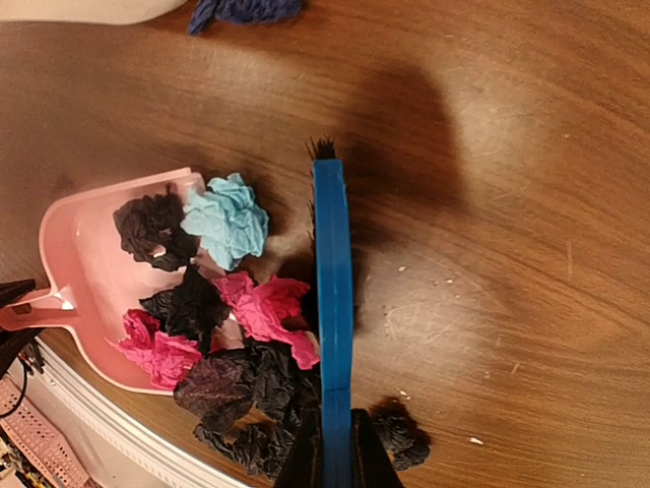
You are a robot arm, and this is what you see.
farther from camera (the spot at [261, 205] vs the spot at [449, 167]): spot at [261, 205]
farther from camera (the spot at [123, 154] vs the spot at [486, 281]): spot at [123, 154]
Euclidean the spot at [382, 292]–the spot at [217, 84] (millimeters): 126
